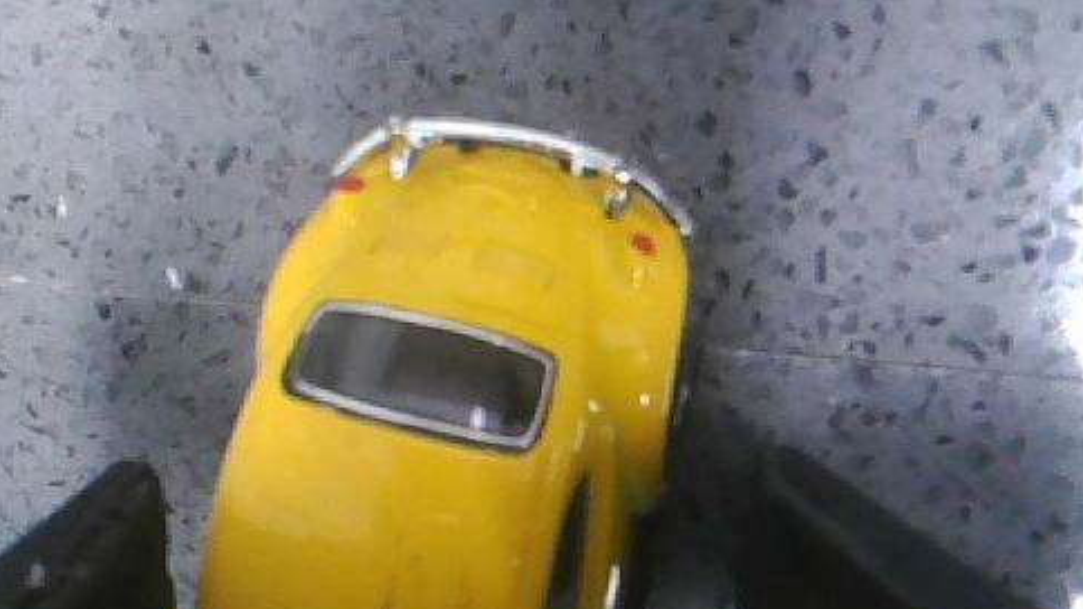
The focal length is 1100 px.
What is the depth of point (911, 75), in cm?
11.3
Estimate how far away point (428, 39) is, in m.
0.129
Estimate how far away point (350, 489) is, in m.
0.096
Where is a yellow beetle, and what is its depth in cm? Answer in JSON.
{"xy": [441, 466], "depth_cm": 9.4}
